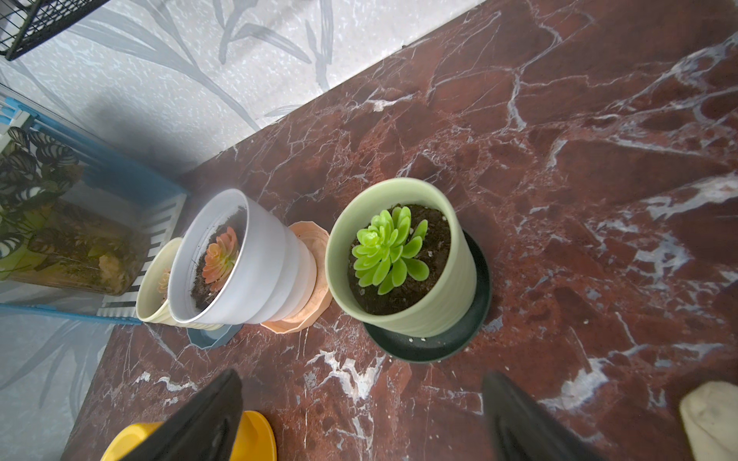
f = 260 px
* **side offset from the gripper to the white pot at (267, 289):** 0.090 m to the left
* **side offset from the gripper to the black saucer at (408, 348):** 0.043 m to the right
* **left or right from the gripper to the succulent at (385, 253):** right
